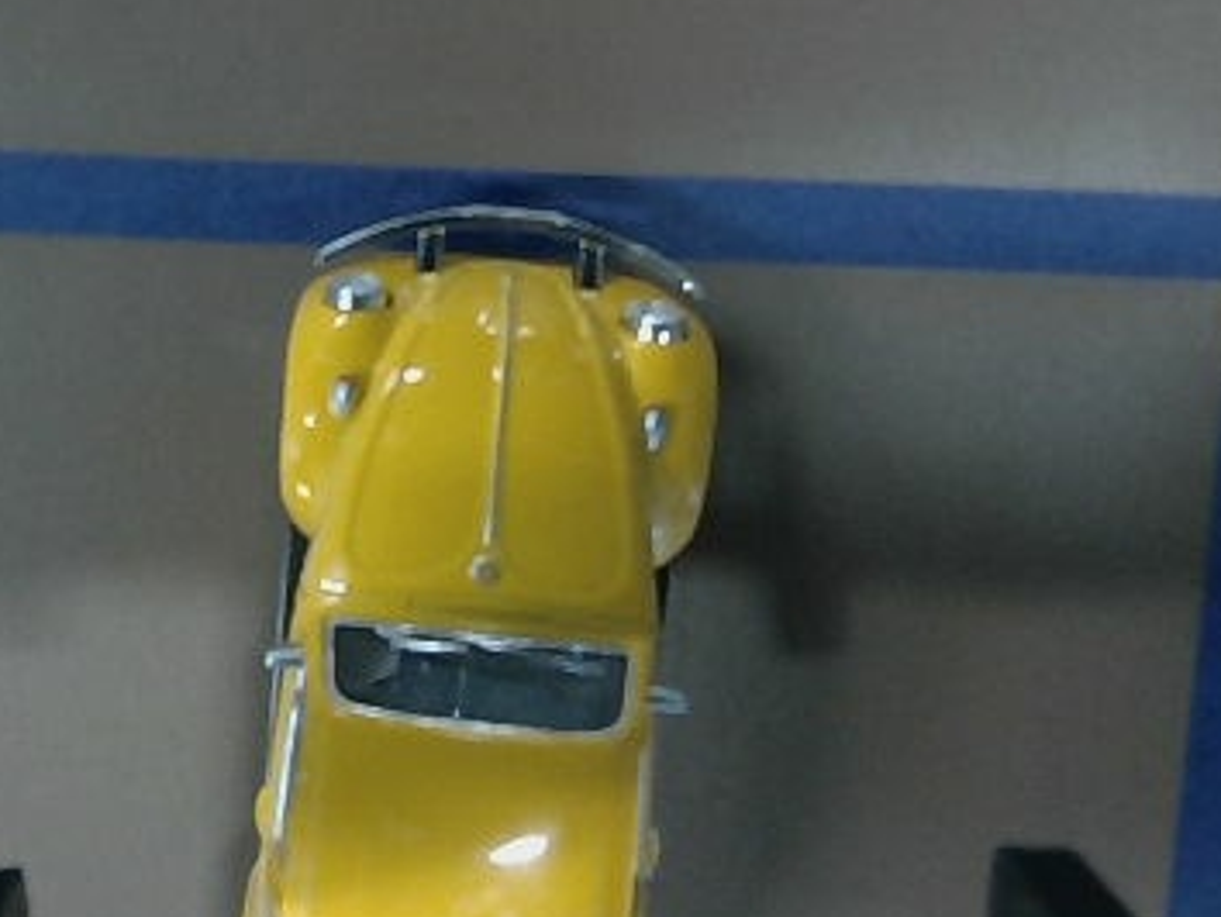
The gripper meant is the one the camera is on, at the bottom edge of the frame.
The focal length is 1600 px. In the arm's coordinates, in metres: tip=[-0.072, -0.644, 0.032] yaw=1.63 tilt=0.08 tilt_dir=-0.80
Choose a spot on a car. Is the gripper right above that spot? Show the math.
Car: at (494, 432)
Where the gripper would land: (494, 902)
Gap right in the picture ≈ 0.000 m
Gap up in the picture ≈ 0.046 m
Picture right, in the arm's axes = (cos(yaw), sin(yaw)) = (cos(1.63), sin(1.63)) = (-0.059, 0.998)
Picture up, in the arm's axes = (-sin(yaw), cos(yaw)) = (-0.998, -0.059)
Move = gap right × picture right + gap up × picture up = 0.000 × (-0.059, 0.998) + 0.046 × (-0.998, -0.059) = (-0.046, -0.003) m
Target = tip + move = (-0.072, -0.644) + (-0.046, -0.003) = (-0.118, -0.647) m
Distance to move = √((-0.046)² + (-0.003)²) = 0.046 m
Lined up (within 0.02 m)? 0.046 ≥ 0.02, so no
